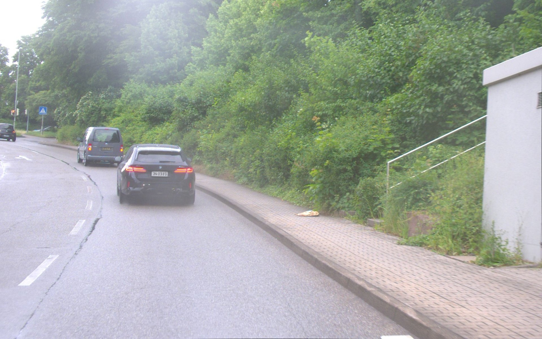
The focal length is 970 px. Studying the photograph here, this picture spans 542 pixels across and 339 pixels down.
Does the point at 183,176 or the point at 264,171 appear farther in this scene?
the point at 264,171

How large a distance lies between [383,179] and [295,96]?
10280 mm

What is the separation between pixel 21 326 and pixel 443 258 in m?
6.46

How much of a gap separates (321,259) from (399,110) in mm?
9903

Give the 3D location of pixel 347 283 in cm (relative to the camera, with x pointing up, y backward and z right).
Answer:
(-131, -1087, 88)

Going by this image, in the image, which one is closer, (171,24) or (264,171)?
(264,171)

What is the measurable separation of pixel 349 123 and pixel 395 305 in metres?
14.7

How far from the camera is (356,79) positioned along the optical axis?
25151 millimetres

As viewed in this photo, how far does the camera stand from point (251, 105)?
3274 cm

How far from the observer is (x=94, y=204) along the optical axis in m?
23.1

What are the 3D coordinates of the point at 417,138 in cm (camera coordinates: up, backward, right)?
(58, -2051, 314)

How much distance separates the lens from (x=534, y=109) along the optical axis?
502 inches

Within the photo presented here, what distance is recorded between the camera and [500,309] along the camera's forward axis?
8.56m

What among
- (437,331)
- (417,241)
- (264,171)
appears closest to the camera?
(437,331)

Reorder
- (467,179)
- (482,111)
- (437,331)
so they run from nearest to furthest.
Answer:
(437,331) < (467,179) < (482,111)

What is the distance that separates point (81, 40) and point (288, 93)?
1882 inches

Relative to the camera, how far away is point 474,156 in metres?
16.3

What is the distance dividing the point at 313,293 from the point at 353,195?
1031 cm

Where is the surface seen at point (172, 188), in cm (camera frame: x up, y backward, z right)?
(-54, -2335, -234)

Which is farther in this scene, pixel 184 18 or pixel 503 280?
pixel 184 18

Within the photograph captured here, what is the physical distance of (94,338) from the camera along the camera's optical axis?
7782 mm

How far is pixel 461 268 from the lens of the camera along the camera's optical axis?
38.3 feet

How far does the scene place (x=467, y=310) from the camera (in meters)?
8.51
